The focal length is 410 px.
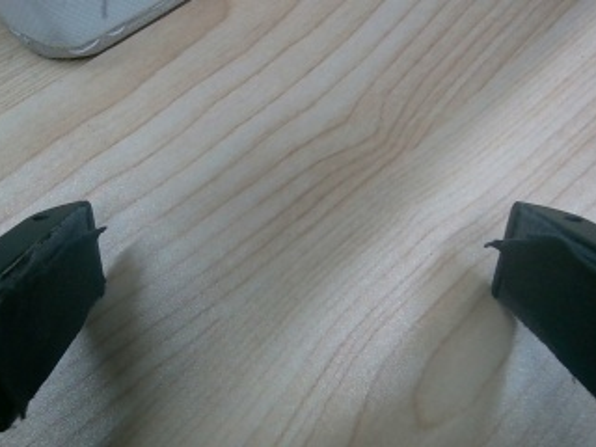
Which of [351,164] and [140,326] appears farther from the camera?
[351,164]

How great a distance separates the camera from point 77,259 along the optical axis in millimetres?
73

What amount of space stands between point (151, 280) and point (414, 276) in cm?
6.7

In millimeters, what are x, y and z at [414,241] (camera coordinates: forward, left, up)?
(110, -30, -5)

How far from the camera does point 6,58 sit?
0.118 metres

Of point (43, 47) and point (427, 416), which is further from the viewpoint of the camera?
point (43, 47)

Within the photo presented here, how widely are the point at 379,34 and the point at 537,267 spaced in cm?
9.0

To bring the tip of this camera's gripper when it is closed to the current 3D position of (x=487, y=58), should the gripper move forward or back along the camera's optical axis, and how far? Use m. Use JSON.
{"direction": "forward", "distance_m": 0.021}

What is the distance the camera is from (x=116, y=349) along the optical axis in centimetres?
9.2

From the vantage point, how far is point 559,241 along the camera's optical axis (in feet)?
0.241

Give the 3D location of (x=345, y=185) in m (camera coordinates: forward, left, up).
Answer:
(0.113, -0.013, 0.011)

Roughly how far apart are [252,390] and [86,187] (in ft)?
0.226

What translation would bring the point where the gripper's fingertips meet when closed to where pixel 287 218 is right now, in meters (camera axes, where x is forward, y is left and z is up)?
(-0.004, 0.004, 0.003)

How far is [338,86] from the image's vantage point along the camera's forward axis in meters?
0.124

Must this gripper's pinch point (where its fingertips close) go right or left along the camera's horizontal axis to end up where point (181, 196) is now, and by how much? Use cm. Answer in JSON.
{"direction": "left", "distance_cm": 3.3}

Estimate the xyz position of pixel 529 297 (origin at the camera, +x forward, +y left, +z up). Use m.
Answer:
(0.082, -0.045, -0.014)

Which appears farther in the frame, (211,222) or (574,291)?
(211,222)

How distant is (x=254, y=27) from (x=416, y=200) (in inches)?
2.98

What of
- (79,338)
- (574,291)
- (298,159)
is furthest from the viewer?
(298,159)

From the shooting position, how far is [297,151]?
0.377ft

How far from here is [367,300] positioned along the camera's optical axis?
10.3cm

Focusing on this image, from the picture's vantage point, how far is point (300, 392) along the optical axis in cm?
9.3

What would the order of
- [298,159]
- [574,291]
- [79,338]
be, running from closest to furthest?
[574,291], [79,338], [298,159]

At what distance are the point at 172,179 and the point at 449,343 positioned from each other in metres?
0.083

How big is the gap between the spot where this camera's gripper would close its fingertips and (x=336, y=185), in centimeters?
1.6

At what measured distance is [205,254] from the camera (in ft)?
0.337

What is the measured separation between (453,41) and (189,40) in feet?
0.280
